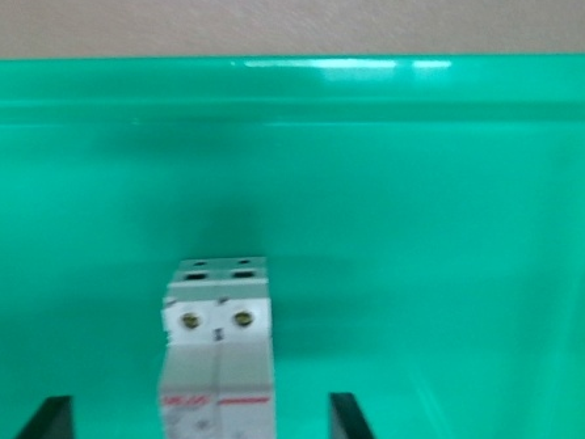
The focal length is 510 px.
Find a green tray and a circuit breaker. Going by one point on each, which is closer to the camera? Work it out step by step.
Green tray: at (445, 210), depth ≈ 19.8 cm
Circuit breaker: at (218, 376), depth ≈ 15.9 cm
Depths: 15.9 < 19.8
Closer to the camera: circuit breaker
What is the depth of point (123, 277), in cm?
21.3
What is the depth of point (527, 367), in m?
0.22
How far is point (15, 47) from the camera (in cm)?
18.6
